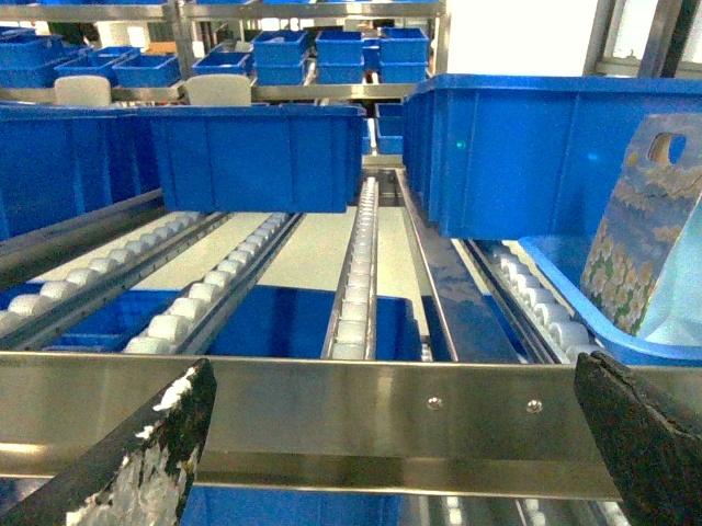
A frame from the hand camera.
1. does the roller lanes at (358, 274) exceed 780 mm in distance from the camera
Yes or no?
No
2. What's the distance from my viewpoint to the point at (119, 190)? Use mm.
720 mm
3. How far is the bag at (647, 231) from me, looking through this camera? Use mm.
295 mm
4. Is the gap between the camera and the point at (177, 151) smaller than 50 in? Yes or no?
Yes
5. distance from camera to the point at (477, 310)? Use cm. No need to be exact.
33 cm
